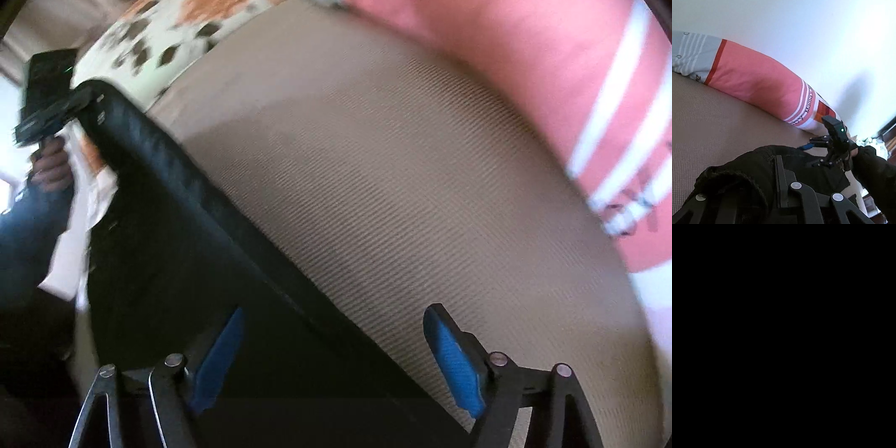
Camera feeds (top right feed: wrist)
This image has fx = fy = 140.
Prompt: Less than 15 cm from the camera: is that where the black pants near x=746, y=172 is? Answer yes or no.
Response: yes

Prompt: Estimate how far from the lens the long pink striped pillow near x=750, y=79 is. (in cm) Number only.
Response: 35.4

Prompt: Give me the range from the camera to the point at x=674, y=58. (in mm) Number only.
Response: 239

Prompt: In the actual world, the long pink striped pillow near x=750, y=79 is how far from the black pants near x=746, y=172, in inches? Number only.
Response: 12.4

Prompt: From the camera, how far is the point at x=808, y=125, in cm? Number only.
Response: 53.9

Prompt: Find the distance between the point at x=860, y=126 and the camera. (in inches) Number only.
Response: 39.3

